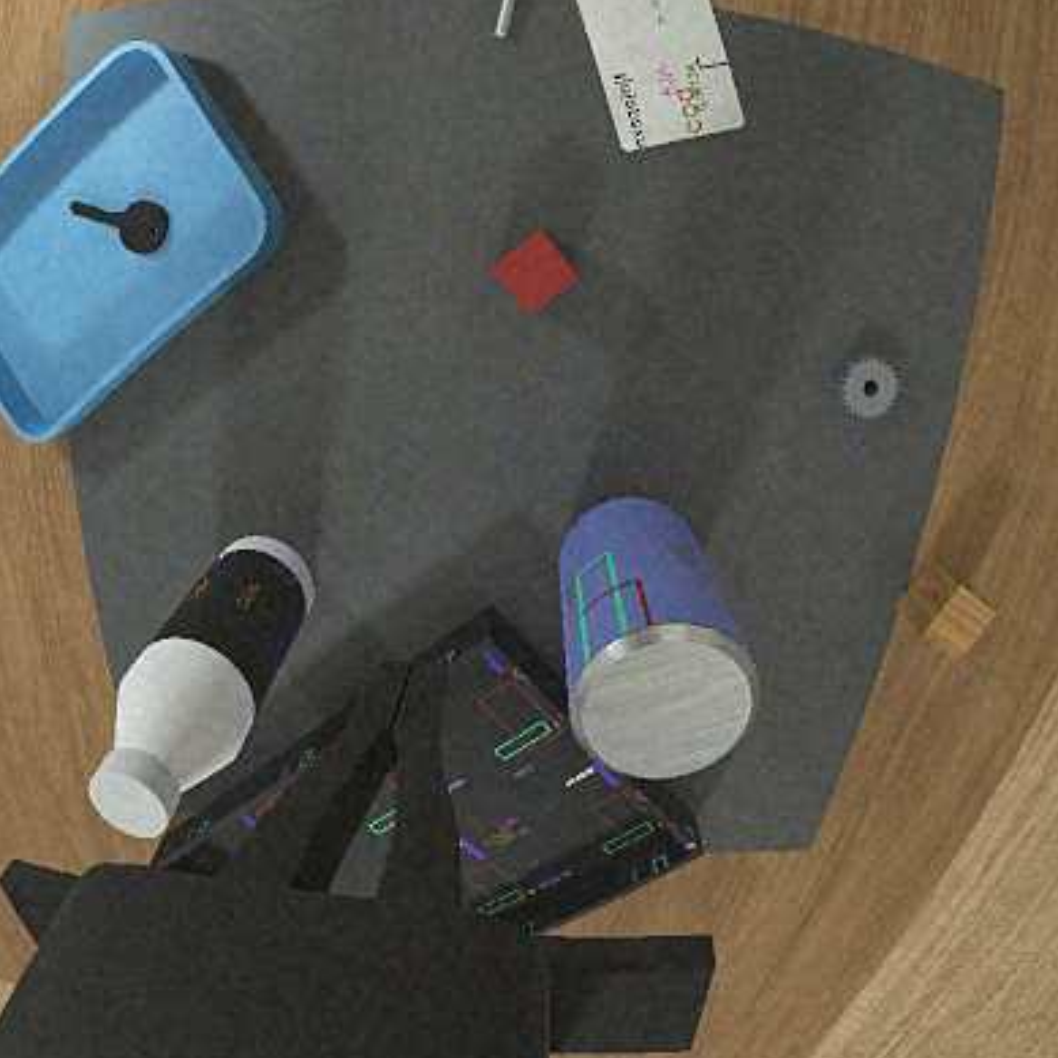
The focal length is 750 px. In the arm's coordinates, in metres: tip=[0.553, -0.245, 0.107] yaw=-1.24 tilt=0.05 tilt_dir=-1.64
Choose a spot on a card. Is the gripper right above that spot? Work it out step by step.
Card: pixel (656, 47)
Where the gripper would land: (474, 444)
Offset right in the image ≈ 0.075 m
Offset up in the image ≈ 0.176 m
Image right, in the arm's axes = (cos(yaw), sin(yaw)) = (cos(-1.24), sin(-1.24)) = (0.325, -0.946)
Image up, in the arm's axes = (-sin(yaw), cos(yaw)) = (0.946, 0.325)
Move = offset right × image right + offset up × image up = 0.075 × (0.325, -0.946) + 0.176 × (0.946, 0.325) = (0.191, -0.014) m
Goal = tip + move = (0.553, -0.245) + (0.191, -0.014) = (0.744, -0.259) m
Length of the move = √(0.191² + (-0.014)²) = 0.192 m
Lined up (within 0.02 m)? 0.192 ≥ 0.02, so no
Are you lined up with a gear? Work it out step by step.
Gear: pixel (877, 390)
Where the gripper would land: (474, 444)
Offset right in the image ≈ 0.183 m
Offset up in the image ≈ 0.032 m
Image right, in the arm's axes = (cos(yaw), sin(yaw)) = (cos(-1.24), sin(-1.24)) = (0.325, -0.946)
Image up, in the arm's axes = (-sin(yaw), cos(yaw)) = (0.946, 0.325)
Move = offset right × image right + offset up × image up = 0.183 × (0.325, -0.946) + 0.032 × (0.946, 0.325) = (0.090, -0.163) m
Goal = tip + move = (0.553, -0.245) + (0.090, -0.163) = (0.643, -0.408) m
Length of the move = √(0.090² + (-0.163)²) = 0.186 m
Lined up (within 0.02 m)? 0.186 ≥ 0.02, so no
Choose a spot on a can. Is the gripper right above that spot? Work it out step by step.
Can: pixel (651, 643)
Where the gripper would land: (474, 444)
Offset right in the image ≈ 0.063 m
Offset up in the image ≈ -0.028 m
Image right, in the arm's axes = (cos(yaw), sin(yaw)) = (cos(-1.24), sin(-1.24)) = (0.325, -0.946)
Image up, in the arm's axes = (-sin(yaw), cos(yaw)) = (0.946, 0.325)
Move = offset right × image right + offset up × image up = 0.063 × (0.325, -0.946) + (-0.028) × (0.946, 0.325) = (-0.006, -0.069) m
Goal = tip + move = (0.553, -0.245) + (-0.006, -0.069) = (0.547, -0.314) m
Length of the move = √((-0.006)² + (-0.069)²) = 0.069 m
Lined up (within 0.02 m)? 0.069 ≥ 0.02, so no
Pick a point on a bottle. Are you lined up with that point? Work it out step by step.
Bottle: pixel (202, 684)
Where the gripper would land: (474, 444)
Offset right in the image ≈ -0.092 m
Offset up in the image ≈ -0.052 m
Image right, in the arm's axes = (cos(yaw), sin(yaw)) = (cos(-1.24), sin(-1.24)) = (0.325, -0.946)
Image up, in the arm's axes = (-sin(yaw), cos(yaw)) = (0.946, 0.325)
Move = offset right × image right + offset up × image up = -0.092 × (0.325, -0.946) + (-0.052) × (0.946, 0.325) = (-0.079, 0.070) m
Goal = tip + move = (0.553, -0.245) + (-0.079, 0.070) = (0.474, -0.175) m
Length of the move = √((-0.079)² + 0.070²) = 0.106 m
Lined up (within 0.02 m)? 0.106 ≥ 0.02, so no
